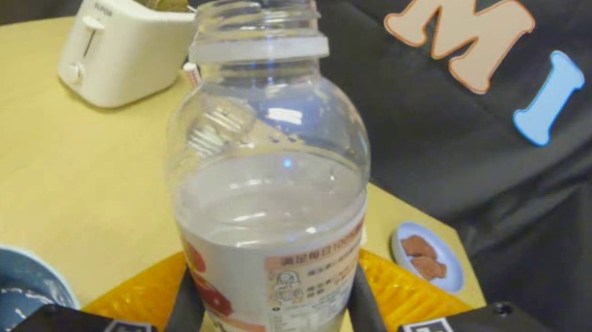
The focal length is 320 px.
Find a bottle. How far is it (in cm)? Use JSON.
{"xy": [268, 143], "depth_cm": 8.5}
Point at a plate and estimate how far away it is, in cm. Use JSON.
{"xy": [449, 283], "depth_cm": 43.5}
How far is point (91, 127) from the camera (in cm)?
35.6
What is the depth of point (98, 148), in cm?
33.3
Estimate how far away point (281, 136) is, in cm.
8.5
